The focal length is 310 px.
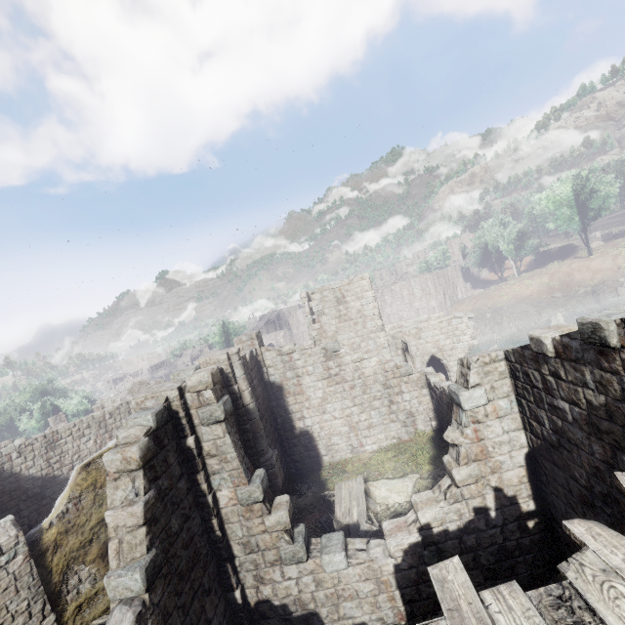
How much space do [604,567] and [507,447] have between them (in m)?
5.97

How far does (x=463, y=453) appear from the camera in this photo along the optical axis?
8.25 meters

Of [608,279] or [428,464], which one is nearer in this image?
[428,464]

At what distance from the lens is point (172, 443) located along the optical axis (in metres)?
7.89

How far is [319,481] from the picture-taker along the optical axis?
1644 centimetres

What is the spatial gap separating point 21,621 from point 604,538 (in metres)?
16.6

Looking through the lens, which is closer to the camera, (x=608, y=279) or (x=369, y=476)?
(x=369, y=476)

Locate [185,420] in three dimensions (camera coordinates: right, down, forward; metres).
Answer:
(-3.38, 2.86, 8.29)

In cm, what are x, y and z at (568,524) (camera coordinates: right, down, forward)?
(280, 232, 341)

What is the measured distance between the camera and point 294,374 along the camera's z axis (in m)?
17.7

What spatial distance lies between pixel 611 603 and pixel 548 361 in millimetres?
4688

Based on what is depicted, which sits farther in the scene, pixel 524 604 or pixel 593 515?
pixel 593 515

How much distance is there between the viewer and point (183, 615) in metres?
6.58

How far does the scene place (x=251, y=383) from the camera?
15.5 m

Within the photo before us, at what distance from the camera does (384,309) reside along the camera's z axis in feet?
170

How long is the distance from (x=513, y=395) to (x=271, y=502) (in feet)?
23.8

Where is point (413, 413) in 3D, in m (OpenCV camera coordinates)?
(5.68, 5.68, 17.55)

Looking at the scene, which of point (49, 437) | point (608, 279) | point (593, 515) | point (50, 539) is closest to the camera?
point (593, 515)

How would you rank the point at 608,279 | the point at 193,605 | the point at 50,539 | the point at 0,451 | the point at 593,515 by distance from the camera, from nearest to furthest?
the point at 593,515 → the point at 193,605 → the point at 50,539 → the point at 0,451 → the point at 608,279

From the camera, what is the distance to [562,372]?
609 cm

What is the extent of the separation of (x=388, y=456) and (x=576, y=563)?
1435 cm

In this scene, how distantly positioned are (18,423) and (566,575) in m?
61.8

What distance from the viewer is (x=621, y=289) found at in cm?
3734
